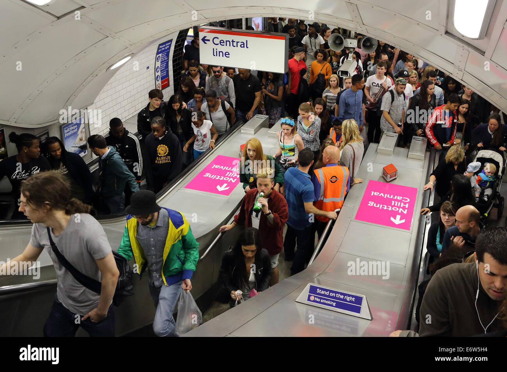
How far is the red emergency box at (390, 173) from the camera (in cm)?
629.7
